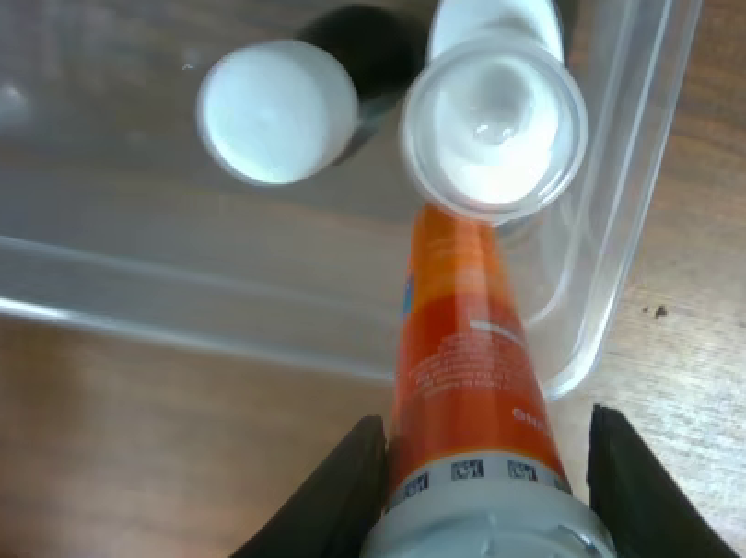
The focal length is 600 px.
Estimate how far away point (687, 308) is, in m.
0.260
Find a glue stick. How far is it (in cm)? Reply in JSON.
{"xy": [483, 505], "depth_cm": 7.2}
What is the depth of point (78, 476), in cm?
31.1
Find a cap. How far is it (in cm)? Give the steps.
Location: (279, 102)
Edges: (198, 112), (358, 112)
Apparent size = 358 - 198 = 160 px
Real size ≈ 3.4 cm
Distance from the camera = focal length * real size / apparent size = 600 * 3.4 / 160 = 12.8 cm
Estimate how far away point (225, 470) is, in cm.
30.4
